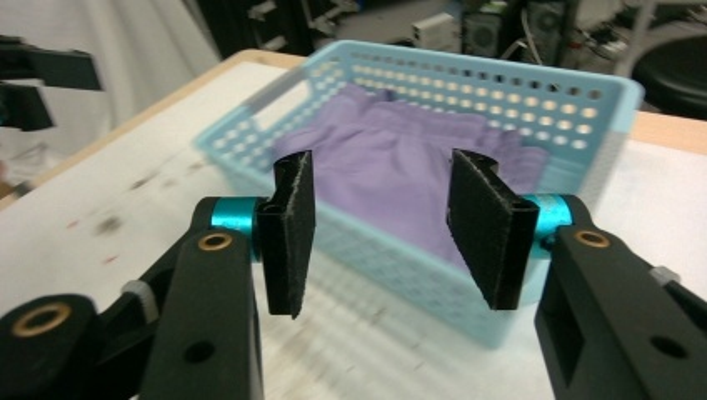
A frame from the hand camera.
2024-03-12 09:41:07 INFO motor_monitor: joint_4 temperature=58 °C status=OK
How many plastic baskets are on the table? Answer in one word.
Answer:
One
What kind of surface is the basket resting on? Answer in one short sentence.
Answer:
It is resting on a white tabletop with some stains and a wooden edge.
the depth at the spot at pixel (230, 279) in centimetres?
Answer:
The spot at pixel (230, 279) sits about 6.2 centimetres away.
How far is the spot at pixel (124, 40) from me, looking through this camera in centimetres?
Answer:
The camera is 152.2 centimetres from the spot at pixel (124, 40).
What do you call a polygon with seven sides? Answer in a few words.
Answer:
A heptagon
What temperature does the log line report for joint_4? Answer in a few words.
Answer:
58 °C
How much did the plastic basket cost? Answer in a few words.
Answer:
Can't tell from the photo
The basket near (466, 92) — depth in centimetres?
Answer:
Somewhere near 34.5 centimetres.
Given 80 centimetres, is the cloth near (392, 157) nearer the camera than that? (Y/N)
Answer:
Y
